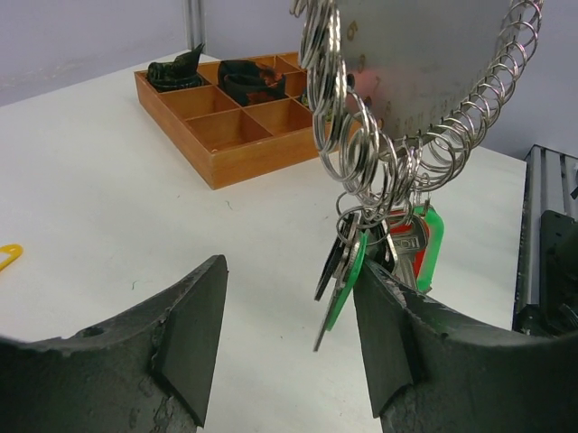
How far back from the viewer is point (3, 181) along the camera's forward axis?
0.388m

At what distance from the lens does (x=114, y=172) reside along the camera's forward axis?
42.1cm

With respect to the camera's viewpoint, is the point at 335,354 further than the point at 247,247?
No

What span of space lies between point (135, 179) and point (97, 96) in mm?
244

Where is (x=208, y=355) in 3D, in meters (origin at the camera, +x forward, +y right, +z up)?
(0.113, -0.028, -0.045)

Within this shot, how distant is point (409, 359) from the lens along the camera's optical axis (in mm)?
77

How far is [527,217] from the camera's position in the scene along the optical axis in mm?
452

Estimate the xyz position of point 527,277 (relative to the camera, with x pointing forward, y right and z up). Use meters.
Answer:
(0.365, 0.244, -0.065)

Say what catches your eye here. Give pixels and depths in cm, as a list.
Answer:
- green-tagged keys (358,262): 13.3 cm

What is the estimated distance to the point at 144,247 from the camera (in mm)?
341

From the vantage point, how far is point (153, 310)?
0.288ft

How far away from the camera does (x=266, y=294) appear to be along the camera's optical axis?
31.6 centimetres

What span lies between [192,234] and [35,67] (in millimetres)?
435

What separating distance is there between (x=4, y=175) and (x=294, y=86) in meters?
0.426

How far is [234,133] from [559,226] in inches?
16.95

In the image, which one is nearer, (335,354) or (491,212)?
(335,354)

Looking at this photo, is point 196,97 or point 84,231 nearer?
point 84,231

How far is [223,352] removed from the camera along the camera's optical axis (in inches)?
10.68
